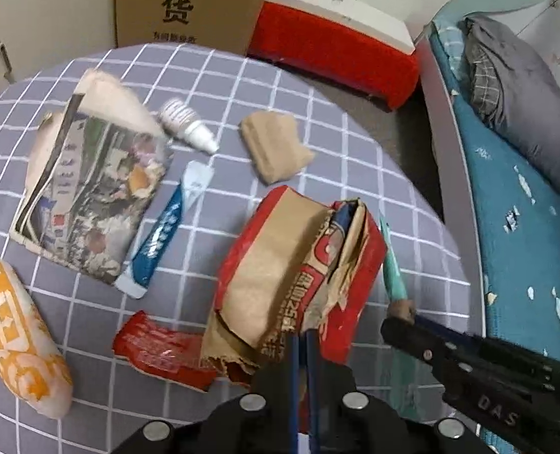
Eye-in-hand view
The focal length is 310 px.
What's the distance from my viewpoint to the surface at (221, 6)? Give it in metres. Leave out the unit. 0.730
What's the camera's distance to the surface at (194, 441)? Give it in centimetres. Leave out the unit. 6.4
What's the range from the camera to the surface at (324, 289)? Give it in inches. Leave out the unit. 5.1
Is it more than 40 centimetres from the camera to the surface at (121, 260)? No.
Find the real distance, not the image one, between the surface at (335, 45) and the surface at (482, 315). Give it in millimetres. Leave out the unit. 1157
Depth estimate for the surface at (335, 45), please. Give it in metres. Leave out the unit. 1.143
